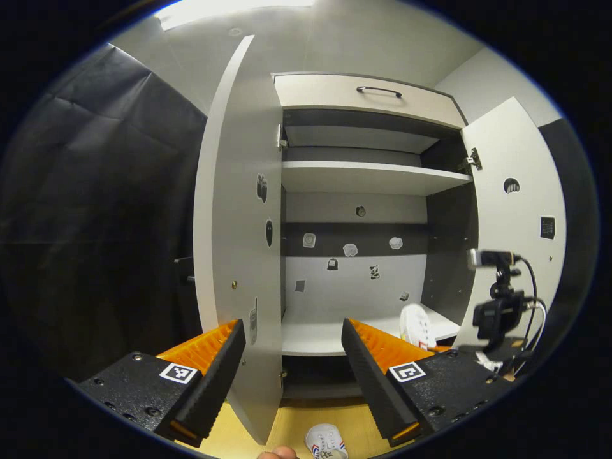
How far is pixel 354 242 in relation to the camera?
616mm

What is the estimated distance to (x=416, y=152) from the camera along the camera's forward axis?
60.5cm

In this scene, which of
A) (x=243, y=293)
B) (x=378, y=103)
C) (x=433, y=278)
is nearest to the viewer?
(x=243, y=293)

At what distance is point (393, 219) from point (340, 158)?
0.282m

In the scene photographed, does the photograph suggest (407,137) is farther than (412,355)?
Yes

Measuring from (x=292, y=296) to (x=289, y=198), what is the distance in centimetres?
34.6

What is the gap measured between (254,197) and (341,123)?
1.322 feet

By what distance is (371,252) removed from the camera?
0.617 metres

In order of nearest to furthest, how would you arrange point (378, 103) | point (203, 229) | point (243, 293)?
1. point (203, 229)
2. point (243, 293)
3. point (378, 103)

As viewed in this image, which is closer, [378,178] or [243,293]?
[243,293]

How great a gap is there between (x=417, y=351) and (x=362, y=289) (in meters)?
0.564

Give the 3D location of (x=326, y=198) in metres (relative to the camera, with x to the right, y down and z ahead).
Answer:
(0.064, -0.107, 0.616)

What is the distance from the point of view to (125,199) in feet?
1.406

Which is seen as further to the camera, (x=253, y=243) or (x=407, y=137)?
(x=407, y=137)

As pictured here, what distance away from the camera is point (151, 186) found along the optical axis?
525 millimetres

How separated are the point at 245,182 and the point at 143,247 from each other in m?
0.572

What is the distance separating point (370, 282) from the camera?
61.6 centimetres

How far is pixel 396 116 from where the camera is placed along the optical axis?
396 mm

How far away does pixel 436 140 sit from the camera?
0.485 metres

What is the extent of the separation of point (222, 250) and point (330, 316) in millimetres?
578

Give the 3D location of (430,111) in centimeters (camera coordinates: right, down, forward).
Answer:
(33.7, -35.3, 37.5)

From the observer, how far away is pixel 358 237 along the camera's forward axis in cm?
61.6

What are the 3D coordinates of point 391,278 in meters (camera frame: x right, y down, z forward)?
(0.284, 0.181, 0.617)
